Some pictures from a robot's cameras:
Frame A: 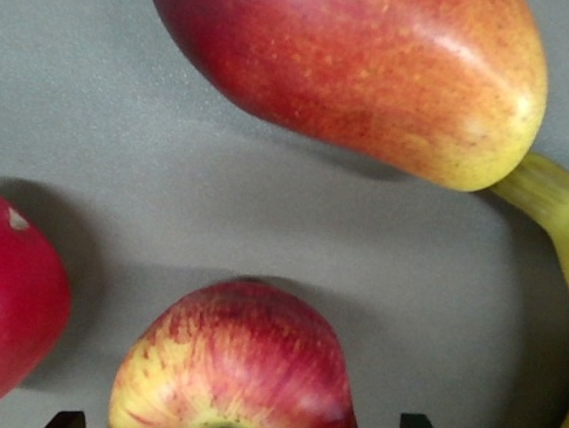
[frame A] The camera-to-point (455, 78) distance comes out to 5.0 inches.
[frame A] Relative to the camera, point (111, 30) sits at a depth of 7.1 inches.
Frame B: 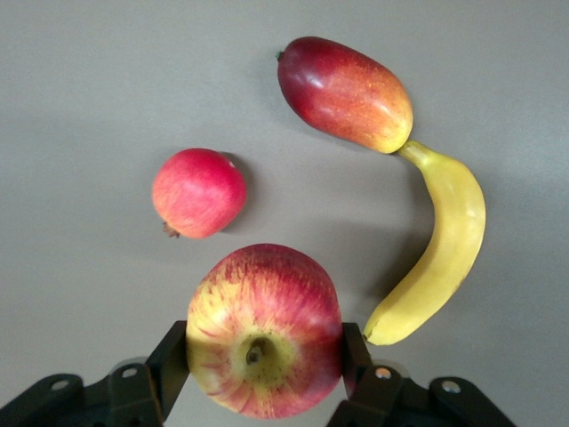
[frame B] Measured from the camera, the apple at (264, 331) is 5.2 inches away.
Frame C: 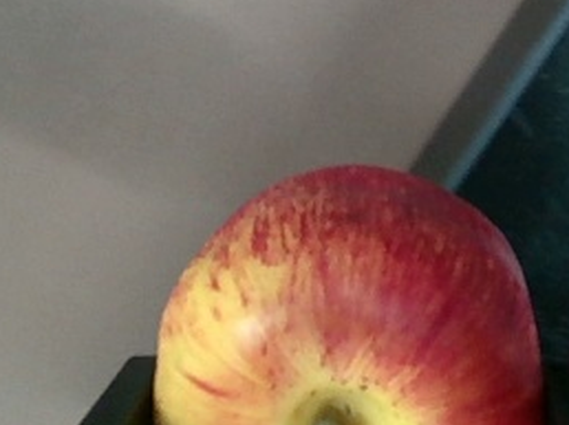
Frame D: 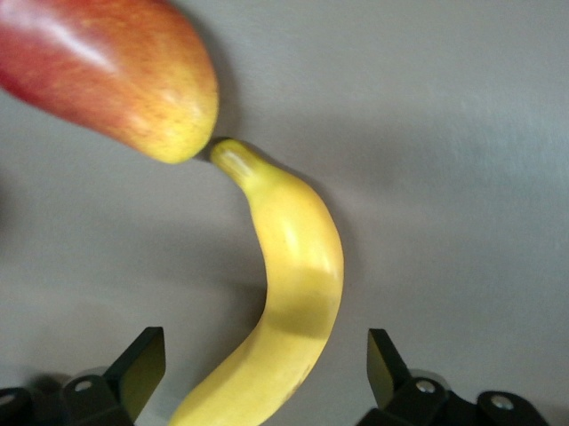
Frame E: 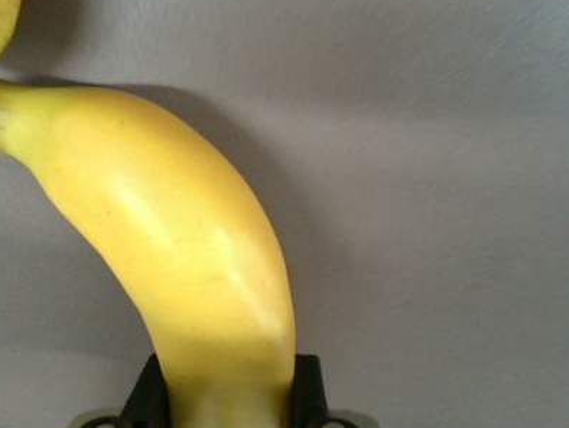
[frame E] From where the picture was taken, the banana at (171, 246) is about 5.1 inches away.
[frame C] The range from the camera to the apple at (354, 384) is 5.4 inches.
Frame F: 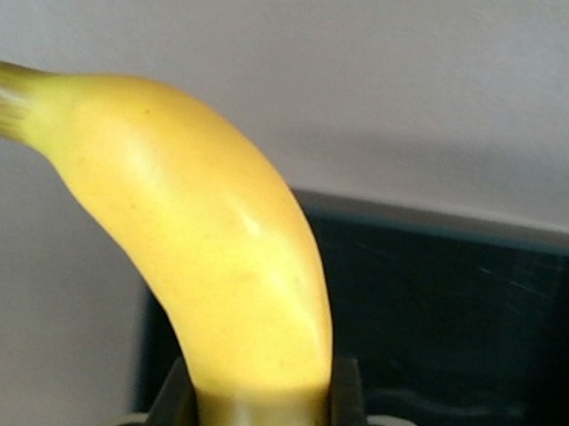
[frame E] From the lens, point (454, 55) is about 6.0 inches away.
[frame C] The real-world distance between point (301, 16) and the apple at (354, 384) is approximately 8.3 inches.
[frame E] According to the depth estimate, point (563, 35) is 5.9 inches from the camera.
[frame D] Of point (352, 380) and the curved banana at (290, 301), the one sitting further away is point (352, 380).
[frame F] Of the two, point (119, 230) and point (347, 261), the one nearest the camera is point (119, 230).
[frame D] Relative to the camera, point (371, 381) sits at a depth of 5.7 inches.
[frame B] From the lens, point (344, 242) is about 13.2 inches away.
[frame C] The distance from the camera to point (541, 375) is 5.8 inches.
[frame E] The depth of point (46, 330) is 7.2 inches.
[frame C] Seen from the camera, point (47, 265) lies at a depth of 14.5 inches.
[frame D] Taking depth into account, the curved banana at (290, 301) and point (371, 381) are 1.9 inches apart.
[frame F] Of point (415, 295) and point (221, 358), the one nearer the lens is point (221, 358).
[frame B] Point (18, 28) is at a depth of 13.3 inches.
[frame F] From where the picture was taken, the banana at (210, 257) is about 5.1 inches away.
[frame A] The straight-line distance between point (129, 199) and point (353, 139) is 3.4 inches.
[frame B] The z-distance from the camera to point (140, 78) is 13.1 inches.
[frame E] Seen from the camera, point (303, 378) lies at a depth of 5.8 inches.
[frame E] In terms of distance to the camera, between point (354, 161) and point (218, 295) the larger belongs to point (354, 161).
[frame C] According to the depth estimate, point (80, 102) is 13.5 inches from the camera.
